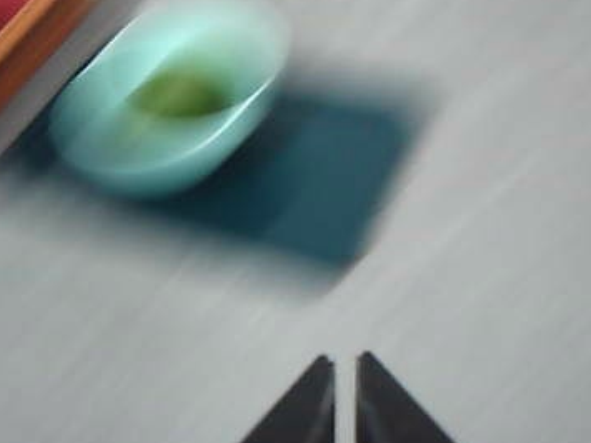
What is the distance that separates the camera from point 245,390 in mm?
411

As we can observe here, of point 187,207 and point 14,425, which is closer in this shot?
point 14,425

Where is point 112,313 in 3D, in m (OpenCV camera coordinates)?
(-0.107, 0.054, 0.451)

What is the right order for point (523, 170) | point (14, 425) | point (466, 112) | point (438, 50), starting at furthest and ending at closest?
1. point (438, 50)
2. point (466, 112)
3. point (523, 170)
4. point (14, 425)

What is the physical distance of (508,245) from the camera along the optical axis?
44.7 centimetres

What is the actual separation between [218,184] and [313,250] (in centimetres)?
8.7

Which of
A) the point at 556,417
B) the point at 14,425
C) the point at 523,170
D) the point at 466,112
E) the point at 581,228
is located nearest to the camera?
the point at 556,417

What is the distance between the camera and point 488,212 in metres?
0.464

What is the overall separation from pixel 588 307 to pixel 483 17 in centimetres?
26.8

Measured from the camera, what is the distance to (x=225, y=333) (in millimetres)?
434

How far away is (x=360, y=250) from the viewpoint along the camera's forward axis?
456mm

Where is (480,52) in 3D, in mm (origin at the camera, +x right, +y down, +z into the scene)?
(139, -128, 557)

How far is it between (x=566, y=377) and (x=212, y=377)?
191 millimetres

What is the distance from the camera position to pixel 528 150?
19.37 inches

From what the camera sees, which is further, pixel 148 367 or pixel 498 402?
pixel 148 367

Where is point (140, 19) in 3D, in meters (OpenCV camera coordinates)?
(-0.128, -0.168, 0.627)

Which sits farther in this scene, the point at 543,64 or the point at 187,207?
the point at 543,64

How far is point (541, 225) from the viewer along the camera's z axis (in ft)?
1.487

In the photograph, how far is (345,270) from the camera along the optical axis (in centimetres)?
45.0

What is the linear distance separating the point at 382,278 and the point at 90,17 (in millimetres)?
357

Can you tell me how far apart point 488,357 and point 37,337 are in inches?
10.12

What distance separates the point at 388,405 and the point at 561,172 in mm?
412

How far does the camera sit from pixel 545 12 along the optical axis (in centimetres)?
57.8
